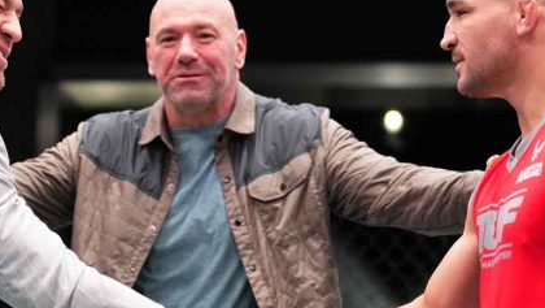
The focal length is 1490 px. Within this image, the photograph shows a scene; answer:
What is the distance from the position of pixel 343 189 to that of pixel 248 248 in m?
0.29

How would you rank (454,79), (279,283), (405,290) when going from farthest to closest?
1. (454,79)
2. (405,290)
3. (279,283)

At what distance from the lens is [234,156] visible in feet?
11.7

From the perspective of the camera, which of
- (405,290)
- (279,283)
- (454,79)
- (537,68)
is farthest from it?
(454,79)

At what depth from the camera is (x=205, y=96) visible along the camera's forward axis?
3.57m

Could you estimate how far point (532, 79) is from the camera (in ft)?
8.84

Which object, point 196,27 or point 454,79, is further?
point 454,79

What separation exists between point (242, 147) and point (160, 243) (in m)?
0.31

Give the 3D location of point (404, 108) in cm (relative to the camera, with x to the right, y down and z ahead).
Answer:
(55, -19, 634)

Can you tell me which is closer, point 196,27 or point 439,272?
point 439,272

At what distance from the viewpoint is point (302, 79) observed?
598cm

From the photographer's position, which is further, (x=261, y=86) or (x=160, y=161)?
(x=261, y=86)

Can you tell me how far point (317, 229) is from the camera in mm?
3489

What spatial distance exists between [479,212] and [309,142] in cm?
88

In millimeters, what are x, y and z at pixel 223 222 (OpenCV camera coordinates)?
(-112, 159, 3451)

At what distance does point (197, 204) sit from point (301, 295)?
0.33 meters

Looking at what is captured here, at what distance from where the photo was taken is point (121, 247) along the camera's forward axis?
346 centimetres

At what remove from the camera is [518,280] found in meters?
2.49

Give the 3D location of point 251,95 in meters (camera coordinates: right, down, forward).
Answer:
(-0.05, -0.14, 3.70)

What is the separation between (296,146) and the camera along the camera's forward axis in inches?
140

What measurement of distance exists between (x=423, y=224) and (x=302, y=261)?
29 centimetres

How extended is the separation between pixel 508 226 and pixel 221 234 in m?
1.05

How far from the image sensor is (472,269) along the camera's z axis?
2.91 meters
